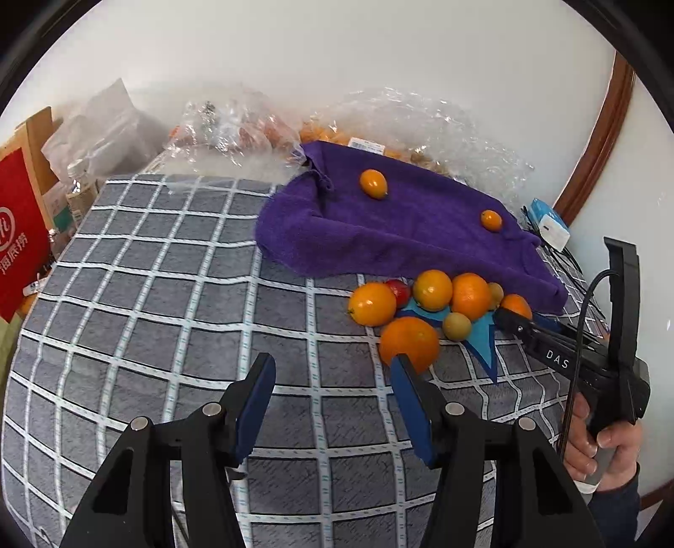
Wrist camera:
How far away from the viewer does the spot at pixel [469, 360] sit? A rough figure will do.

183 mm

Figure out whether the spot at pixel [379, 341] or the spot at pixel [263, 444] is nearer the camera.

the spot at pixel [263, 444]

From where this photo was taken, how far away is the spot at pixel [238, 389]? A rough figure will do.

83 mm

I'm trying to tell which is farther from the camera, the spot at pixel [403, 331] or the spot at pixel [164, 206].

the spot at pixel [164, 206]

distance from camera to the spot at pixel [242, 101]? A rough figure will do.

274 mm

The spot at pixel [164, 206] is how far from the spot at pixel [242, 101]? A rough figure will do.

198 mm

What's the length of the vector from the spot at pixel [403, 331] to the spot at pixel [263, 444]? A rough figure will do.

105 mm

